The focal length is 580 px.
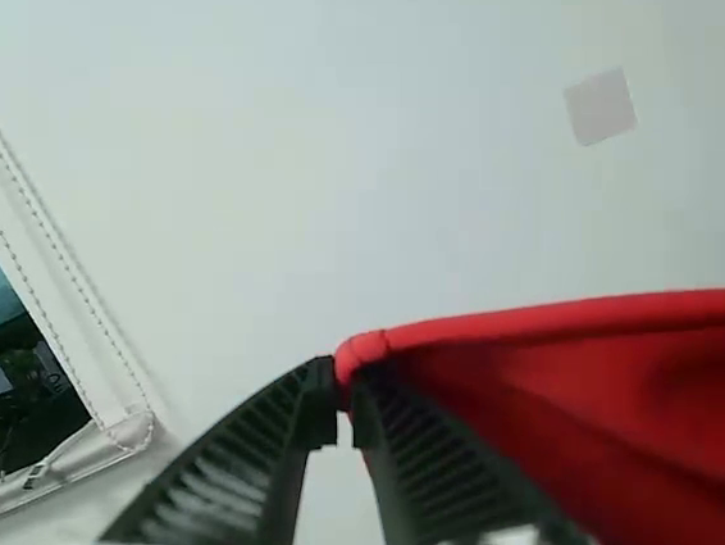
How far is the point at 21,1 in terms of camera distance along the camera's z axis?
543 mm

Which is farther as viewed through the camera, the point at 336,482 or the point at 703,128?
the point at 336,482

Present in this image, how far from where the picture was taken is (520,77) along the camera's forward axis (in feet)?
1.79

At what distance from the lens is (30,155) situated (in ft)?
1.88

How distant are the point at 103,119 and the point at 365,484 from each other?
0.47 metres

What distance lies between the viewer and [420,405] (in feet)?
0.37

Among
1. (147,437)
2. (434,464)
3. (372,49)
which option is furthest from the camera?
(147,437)

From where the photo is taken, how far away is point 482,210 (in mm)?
571

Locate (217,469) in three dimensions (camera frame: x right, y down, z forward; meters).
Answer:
(-0.024, 0.032, 0.095)

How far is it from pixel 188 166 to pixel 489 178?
0.29 meters

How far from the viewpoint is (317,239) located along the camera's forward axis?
58.2 cm

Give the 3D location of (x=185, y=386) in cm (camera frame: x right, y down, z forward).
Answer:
(-18.9, 12.1, 62.2)

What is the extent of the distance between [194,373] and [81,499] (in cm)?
21.0

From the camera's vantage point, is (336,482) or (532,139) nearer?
(532,139)

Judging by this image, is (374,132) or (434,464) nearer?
(434,464)

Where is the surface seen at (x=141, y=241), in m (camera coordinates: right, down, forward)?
(-0.222, -0.031, 0.587)

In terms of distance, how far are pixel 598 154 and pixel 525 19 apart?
0.473ft

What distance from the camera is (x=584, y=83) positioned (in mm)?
546

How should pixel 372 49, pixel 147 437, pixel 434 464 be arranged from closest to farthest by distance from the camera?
pixel 434 464 < pixel 372 49 < pixel 147 437

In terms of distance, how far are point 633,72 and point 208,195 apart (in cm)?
42.4

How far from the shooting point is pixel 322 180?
56.9 centimetres

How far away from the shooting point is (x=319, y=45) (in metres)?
0.55

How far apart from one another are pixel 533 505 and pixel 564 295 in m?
0.53
